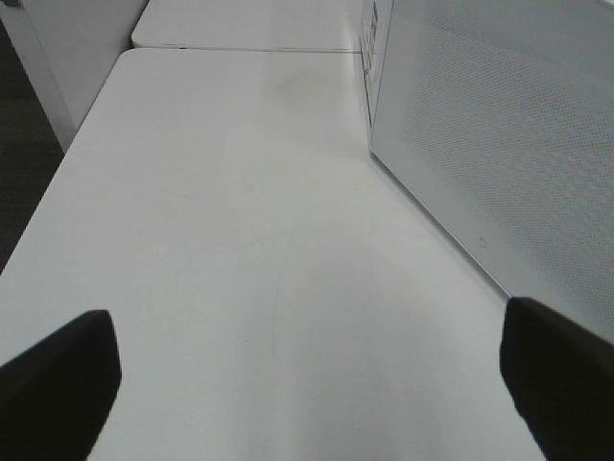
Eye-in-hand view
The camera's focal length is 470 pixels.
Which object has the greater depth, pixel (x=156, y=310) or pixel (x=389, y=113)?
pixel (x=389, y=113)

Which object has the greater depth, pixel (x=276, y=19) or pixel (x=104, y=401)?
pixel (x=276, y=19)

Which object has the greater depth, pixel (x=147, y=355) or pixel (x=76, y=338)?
pixel (x=147, y=355)

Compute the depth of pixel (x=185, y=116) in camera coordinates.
approx. 601 mm

